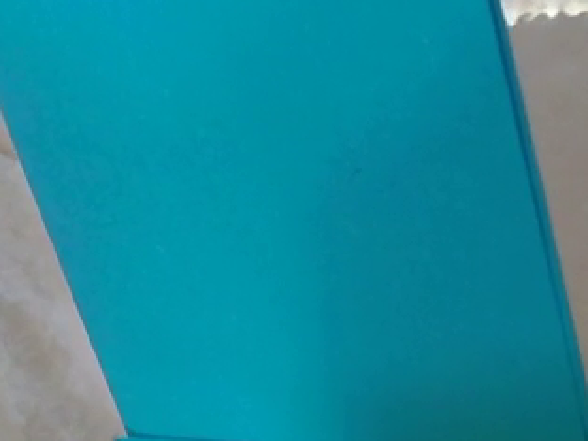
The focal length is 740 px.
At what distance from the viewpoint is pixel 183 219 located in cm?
10.6

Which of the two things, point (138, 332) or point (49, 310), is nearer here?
point (138, 332)

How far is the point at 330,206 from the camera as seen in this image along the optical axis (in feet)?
0.273

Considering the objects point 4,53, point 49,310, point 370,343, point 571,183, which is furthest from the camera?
point 49,310

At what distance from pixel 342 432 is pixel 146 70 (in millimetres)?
54

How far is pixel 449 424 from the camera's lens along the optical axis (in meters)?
0.080

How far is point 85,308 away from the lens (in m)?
0.139

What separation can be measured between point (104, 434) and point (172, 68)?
8.7 cm

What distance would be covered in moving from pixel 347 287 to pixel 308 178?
1.3 centimetres

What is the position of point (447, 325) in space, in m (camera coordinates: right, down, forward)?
(0.016, 0.011, 0.076)

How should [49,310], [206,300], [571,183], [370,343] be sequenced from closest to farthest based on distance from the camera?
[571,183] → [370,343] → [206,300] → [49,310]

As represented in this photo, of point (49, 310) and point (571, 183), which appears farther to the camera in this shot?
point (49, 310)

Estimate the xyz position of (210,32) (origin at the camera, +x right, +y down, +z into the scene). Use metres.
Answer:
(-0.010, -0.022, 0.089)

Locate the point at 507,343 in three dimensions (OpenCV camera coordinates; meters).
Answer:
(0.021, 0.012, 0.071)

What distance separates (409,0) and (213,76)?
1.24 inches

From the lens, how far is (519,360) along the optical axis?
7.0 centimetres

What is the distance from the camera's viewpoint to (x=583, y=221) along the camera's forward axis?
0.061 m

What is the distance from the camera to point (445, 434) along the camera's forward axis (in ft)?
0.266

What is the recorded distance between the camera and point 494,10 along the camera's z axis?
6.1cm

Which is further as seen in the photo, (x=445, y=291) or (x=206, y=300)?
(x=206, y=300)

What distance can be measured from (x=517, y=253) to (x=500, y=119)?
13 millimetres

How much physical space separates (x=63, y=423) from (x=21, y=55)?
0.270 ft

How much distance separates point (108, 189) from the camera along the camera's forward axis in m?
0.119
